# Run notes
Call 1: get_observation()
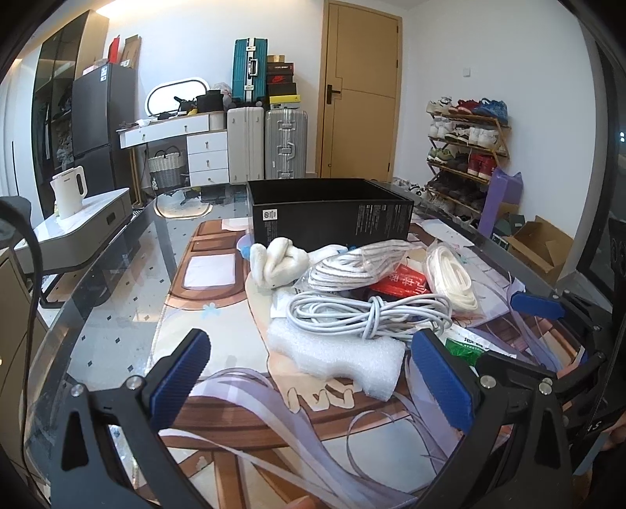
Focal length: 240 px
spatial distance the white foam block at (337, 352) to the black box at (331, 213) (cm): 13.1
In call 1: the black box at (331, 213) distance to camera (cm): 22.4
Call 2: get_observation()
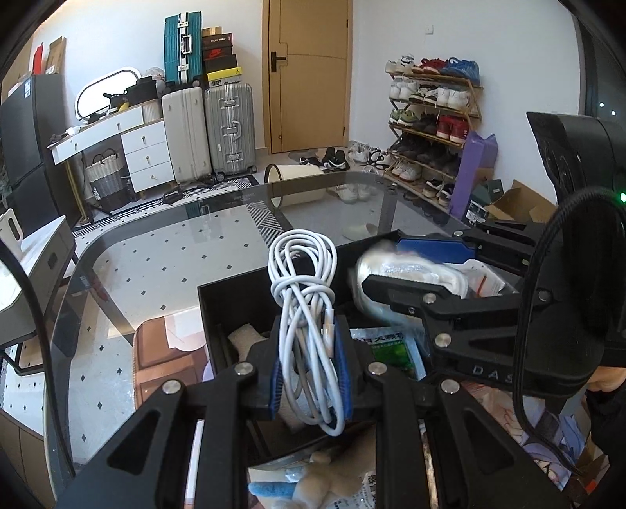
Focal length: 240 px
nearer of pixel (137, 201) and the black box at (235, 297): black box at (235, 297)
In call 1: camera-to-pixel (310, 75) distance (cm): 187.0
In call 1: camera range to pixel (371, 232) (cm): 24.6
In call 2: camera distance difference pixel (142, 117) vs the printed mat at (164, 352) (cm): 93.1
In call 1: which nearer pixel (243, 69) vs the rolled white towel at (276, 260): rolled white towel at (276, 260)
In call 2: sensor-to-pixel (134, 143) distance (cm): 120.3
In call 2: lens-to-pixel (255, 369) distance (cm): 7.8
